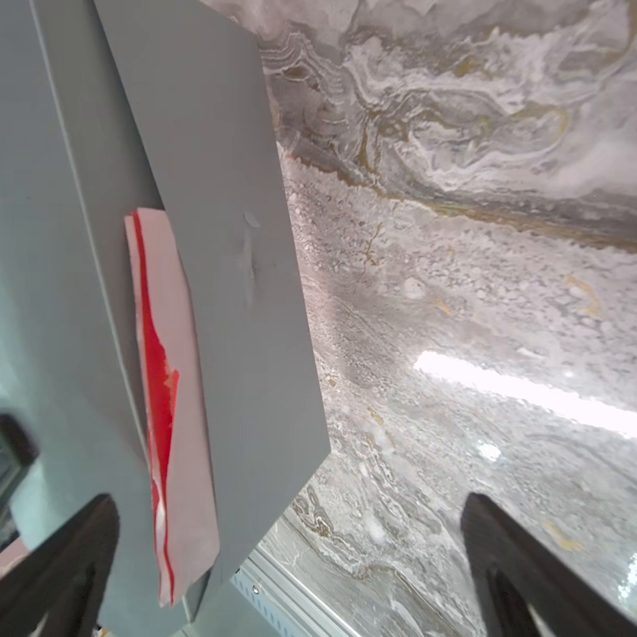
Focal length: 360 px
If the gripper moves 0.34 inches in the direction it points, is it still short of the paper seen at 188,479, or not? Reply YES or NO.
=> YES
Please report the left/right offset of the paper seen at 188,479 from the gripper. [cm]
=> left: 3.3
